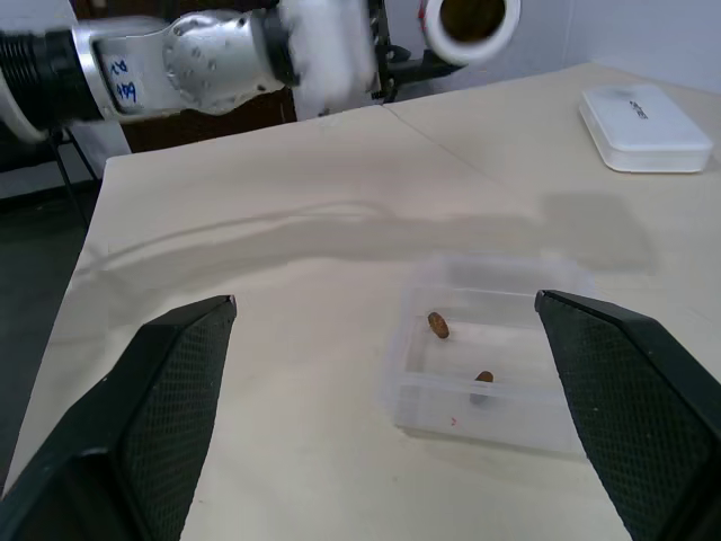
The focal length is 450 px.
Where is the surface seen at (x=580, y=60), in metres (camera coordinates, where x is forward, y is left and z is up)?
(0.794, -0.405, 0.369)

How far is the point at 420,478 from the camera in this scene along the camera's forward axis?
21.2 centimetres

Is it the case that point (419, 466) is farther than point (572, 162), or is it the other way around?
point (572, 162)

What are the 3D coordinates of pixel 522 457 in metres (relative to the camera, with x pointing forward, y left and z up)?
(0.216, -0.082, -0.093)

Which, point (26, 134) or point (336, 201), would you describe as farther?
point (336, 201)

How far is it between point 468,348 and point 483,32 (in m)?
0.17

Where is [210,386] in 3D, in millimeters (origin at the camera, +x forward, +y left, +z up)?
(84, 27, -23)

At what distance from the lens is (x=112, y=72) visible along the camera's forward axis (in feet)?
0.87

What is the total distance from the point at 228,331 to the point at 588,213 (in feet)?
1.23

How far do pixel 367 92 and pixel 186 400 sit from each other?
0.699ft

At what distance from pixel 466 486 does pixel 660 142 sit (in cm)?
39.8

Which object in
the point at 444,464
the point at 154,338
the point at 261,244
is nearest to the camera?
the point at 154,338

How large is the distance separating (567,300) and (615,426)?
2.7cm

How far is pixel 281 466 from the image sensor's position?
0.735ft

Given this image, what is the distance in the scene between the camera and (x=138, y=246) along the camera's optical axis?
1.361 ft

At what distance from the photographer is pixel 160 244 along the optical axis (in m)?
0.41

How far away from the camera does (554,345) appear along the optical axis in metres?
0.10

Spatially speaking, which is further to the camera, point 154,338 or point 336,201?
point 336,201

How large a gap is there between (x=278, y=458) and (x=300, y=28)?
221 millimetres

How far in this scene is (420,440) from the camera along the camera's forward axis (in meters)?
0.23

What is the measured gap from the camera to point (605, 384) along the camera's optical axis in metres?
0.08

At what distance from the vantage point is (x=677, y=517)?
6.1cm

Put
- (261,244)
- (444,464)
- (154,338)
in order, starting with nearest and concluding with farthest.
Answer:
(154,338)
(444,464)
(261,244)
